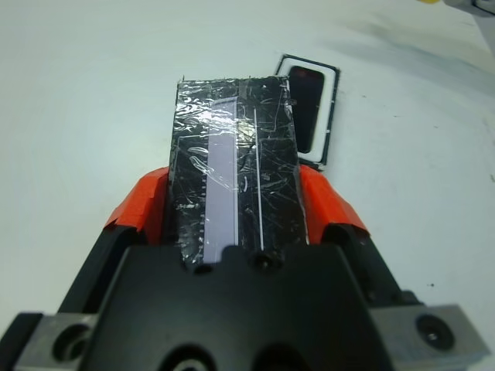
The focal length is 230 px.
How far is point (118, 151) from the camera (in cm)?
16.6
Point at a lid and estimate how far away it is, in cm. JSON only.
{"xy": [233, 166], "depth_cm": 11.2}
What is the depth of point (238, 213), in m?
0.102
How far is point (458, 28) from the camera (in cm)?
31.9
